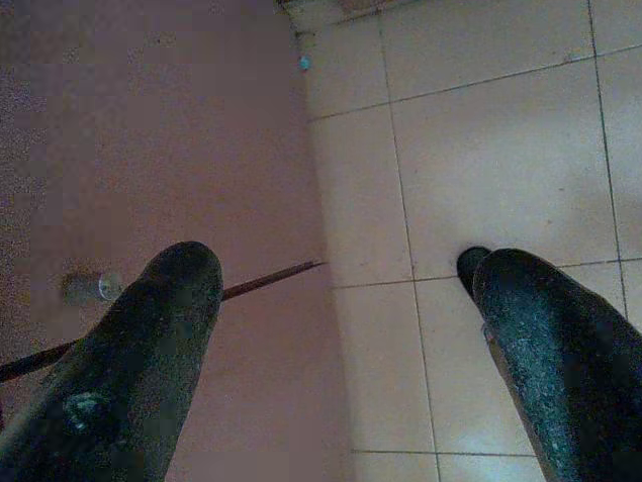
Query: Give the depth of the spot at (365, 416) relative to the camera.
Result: 28.8 in
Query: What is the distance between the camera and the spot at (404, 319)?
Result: 27.4 in
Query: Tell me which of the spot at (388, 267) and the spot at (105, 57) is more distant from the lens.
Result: The spot at (388, 267)
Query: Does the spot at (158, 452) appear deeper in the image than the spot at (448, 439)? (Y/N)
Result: N
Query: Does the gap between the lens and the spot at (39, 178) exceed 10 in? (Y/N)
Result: N
